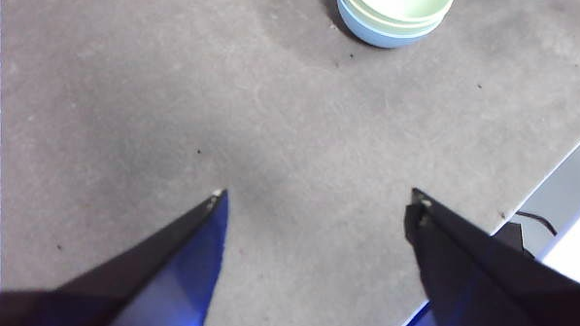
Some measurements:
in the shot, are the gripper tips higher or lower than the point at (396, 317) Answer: The gripper tips are higher in the shot.
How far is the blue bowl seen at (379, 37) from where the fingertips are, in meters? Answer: That's about 0.416 m.
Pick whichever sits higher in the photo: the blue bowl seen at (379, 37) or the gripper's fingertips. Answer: The blue bowl seen at (379, 37) is higher in the photo.
